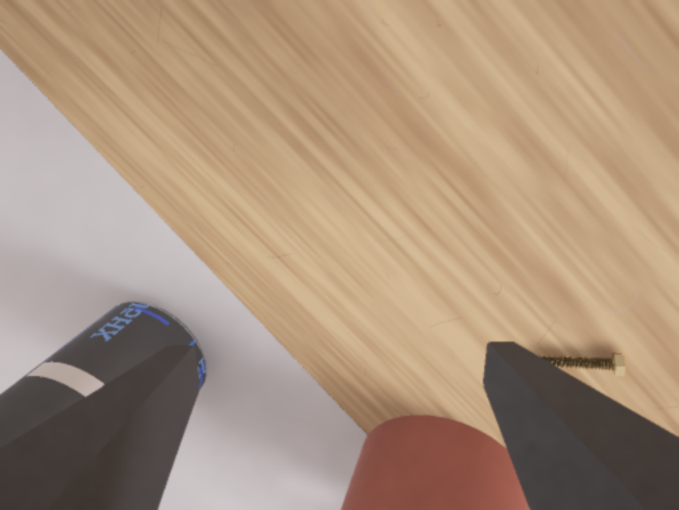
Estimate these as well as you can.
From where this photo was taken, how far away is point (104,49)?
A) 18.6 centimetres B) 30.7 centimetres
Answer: A
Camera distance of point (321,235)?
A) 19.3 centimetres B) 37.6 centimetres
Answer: A
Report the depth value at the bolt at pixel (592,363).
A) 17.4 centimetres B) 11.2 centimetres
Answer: A
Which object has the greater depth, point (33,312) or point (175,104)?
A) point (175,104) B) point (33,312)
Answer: B
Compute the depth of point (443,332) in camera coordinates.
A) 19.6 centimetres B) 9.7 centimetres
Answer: A
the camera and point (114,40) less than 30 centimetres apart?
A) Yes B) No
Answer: A
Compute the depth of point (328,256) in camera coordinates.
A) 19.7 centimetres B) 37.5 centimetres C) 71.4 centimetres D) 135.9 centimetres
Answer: A
